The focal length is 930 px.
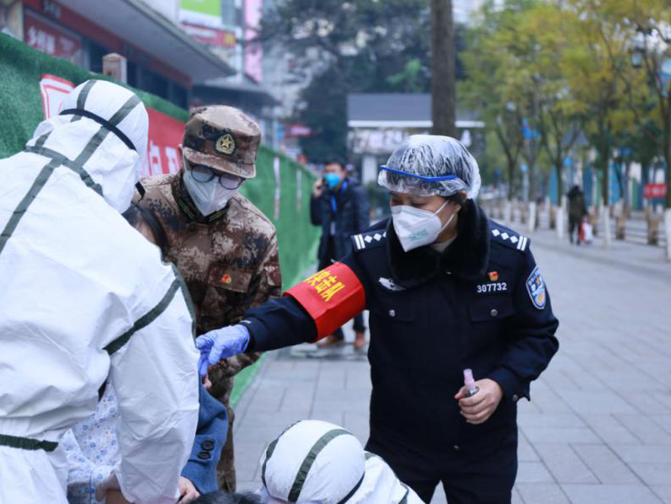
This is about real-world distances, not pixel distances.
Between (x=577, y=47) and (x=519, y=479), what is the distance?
2286 cm

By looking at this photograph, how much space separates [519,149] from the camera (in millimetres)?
42348

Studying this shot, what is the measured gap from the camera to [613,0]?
762 inches

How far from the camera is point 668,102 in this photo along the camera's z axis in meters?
19.5

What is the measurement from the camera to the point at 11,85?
3.19m

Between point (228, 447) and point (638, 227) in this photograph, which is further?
point (638, 227)

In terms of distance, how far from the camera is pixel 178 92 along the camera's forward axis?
70.7ft

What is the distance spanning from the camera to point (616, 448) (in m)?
5.73

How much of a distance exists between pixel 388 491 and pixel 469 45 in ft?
159

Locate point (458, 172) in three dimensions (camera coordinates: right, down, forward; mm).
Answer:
(364, -236, 2750)

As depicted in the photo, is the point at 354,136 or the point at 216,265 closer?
the point at 216,265

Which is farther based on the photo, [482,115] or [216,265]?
[482,115]

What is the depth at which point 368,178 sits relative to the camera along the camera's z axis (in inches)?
2206

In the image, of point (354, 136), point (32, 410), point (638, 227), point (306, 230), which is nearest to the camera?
point (32, 410)

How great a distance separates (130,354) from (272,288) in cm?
167

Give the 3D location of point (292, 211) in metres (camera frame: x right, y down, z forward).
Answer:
(-0.69, -0.64, 14.79)

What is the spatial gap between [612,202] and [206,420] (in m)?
62.7

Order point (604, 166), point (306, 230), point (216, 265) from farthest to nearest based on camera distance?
point (604, 166) → point (306, 230) → point (216, 265)

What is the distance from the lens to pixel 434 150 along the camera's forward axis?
8.85ft

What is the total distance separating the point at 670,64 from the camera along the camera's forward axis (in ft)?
64.4

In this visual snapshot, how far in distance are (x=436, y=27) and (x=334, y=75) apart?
50.2 meters

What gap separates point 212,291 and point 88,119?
4.83 feet

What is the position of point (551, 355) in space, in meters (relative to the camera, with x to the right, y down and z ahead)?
(0.69, 0.33, 2.97)
